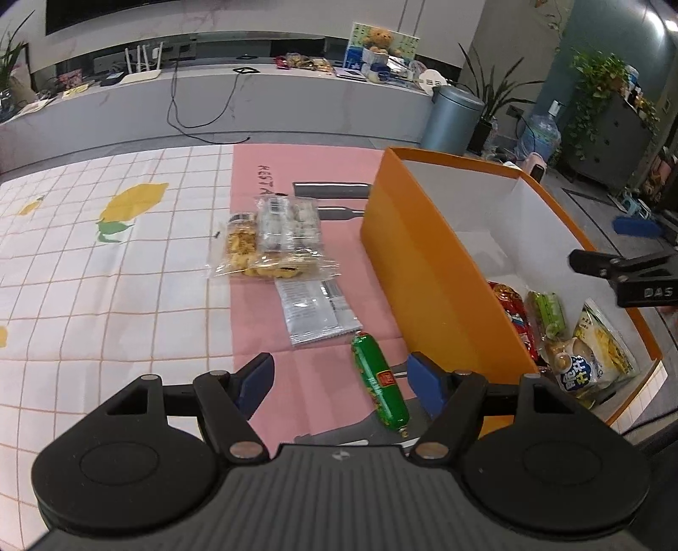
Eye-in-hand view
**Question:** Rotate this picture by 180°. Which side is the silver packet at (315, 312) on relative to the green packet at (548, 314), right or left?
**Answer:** right

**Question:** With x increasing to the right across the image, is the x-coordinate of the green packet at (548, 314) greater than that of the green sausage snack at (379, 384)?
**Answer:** yes

